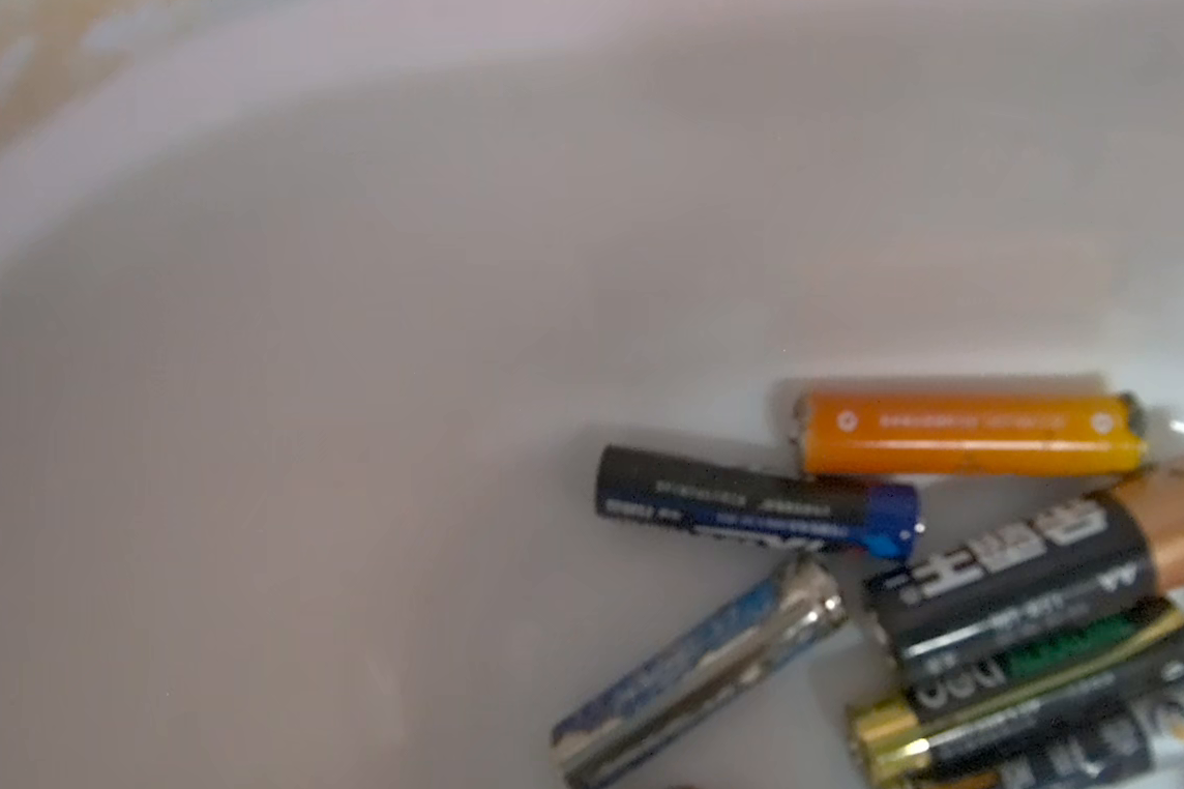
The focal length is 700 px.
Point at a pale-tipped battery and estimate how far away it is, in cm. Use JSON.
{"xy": [785, 610], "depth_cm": 9.3}
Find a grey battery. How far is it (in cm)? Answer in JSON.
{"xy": [1172, 727], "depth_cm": 8.9}
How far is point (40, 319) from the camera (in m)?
0.113
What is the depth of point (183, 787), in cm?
10.8
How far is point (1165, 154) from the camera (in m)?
0.100
